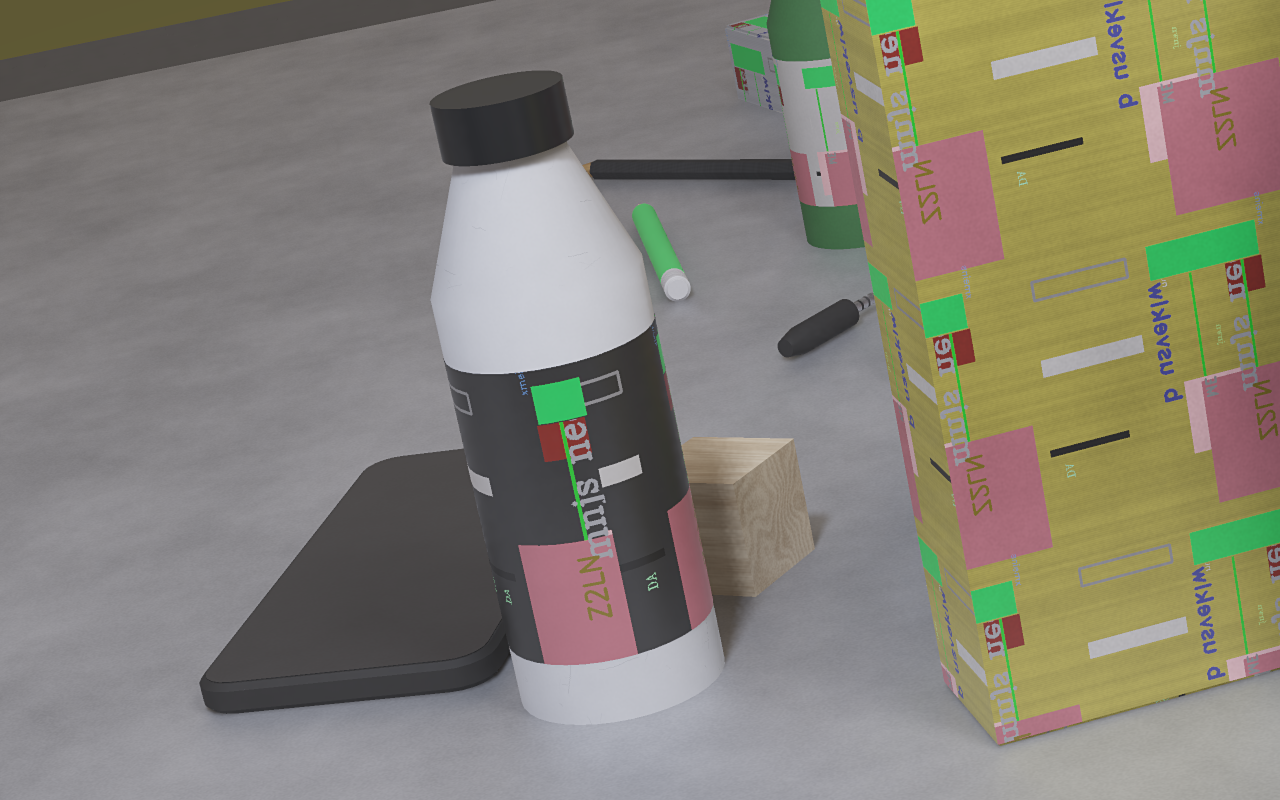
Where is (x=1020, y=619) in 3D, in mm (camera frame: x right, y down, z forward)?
(79, 46, 667)

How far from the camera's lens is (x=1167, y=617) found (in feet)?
2.21

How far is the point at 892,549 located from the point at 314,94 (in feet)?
2.45

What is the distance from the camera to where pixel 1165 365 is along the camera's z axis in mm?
658

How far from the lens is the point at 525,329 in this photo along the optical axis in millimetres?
698

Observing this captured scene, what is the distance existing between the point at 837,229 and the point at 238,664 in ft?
1.12

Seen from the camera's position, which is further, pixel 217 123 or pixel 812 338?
pixel 217 123

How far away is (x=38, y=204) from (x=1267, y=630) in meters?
0.81

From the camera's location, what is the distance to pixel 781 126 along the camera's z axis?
1.24 metres

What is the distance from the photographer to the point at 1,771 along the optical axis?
77.1 cm

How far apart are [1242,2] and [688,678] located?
20.1 centimetres

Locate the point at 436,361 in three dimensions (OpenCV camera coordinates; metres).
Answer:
(-0.066, -0.012, 1.030)

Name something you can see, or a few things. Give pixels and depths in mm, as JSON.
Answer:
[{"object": "pen", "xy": [661, 253], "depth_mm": 1068}, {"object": "block", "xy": [747, 510], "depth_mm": 778}]

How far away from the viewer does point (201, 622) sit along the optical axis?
0.84m

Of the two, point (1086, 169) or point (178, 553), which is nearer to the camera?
point (1086, 169)

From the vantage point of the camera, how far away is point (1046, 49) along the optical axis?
2.083 ft

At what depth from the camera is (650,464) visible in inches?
28.15

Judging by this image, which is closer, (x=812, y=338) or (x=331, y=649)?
(x=331, y=649)
